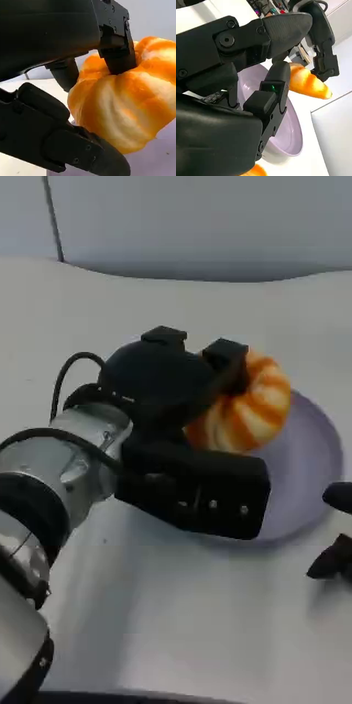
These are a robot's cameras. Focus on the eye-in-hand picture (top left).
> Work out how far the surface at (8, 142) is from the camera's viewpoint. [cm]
approx. 8.2 cm
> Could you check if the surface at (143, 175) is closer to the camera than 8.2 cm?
no
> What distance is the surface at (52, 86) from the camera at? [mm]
approx. 433 mm
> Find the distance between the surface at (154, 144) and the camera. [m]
approx. 0.214 m
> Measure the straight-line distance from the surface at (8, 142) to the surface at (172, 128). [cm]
approx. 20.3 cm
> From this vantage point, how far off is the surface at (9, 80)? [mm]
approx. 523 mm
